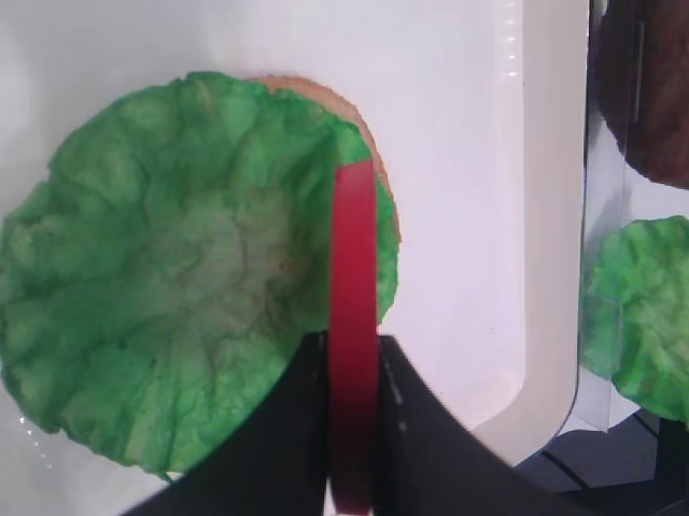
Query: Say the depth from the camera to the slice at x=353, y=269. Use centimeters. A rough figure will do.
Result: 9 centimeters or so.
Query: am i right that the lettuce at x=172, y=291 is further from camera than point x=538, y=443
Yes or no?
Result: No.
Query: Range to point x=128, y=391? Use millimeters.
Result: Looks like 151 millimeters.
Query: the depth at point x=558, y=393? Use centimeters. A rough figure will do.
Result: Close to 26 centimeters.
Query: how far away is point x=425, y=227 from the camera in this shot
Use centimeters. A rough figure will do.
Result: The camera is 21 centimeters from point x=425, y=227.
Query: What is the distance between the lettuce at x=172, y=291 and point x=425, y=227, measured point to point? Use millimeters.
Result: I get 104 millimeters.
